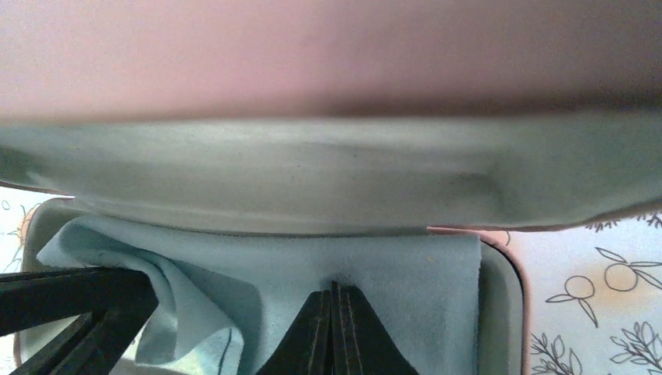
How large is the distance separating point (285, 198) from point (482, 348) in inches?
2.65

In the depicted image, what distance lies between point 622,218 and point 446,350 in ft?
0.181

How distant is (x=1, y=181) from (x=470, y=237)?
0.514 ft

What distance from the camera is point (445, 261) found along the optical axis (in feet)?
0.296

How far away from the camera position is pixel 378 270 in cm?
9.4

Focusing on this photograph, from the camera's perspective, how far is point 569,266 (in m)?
0.084

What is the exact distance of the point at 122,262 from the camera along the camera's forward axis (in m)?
0.114

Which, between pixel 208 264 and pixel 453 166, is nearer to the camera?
pixel 453 166

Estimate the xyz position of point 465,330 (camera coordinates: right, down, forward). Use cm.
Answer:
(3.6, 3.8, 9.0)

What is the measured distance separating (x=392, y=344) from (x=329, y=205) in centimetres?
4.0

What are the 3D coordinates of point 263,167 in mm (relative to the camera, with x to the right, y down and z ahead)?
(-19, -6, 92)

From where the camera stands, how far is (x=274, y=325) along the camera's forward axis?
10.5 cm

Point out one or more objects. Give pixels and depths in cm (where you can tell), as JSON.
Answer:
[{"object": "light-blue cloth", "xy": [407, 273], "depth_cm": 9.2}, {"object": "raised lid", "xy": [312, 55]}, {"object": "open pink case", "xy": [513, 291], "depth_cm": 8.8}]

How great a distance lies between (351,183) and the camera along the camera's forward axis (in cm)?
8.9

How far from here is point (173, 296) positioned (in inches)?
4.52

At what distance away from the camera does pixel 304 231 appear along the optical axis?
0.321ft
